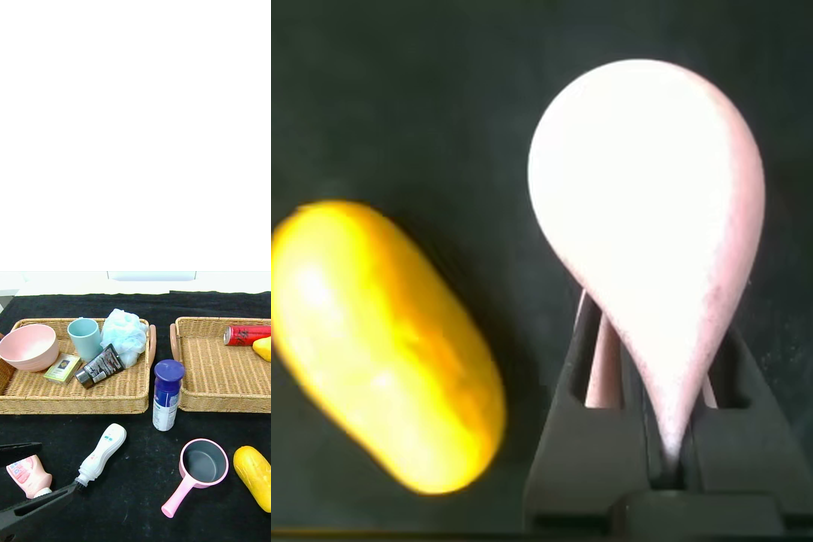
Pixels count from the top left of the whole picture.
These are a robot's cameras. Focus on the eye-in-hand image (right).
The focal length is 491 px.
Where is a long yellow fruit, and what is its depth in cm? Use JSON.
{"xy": [378, 347], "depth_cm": 15.9}
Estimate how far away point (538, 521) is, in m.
0.070
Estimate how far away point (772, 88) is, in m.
0.166
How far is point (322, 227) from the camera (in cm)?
15.8
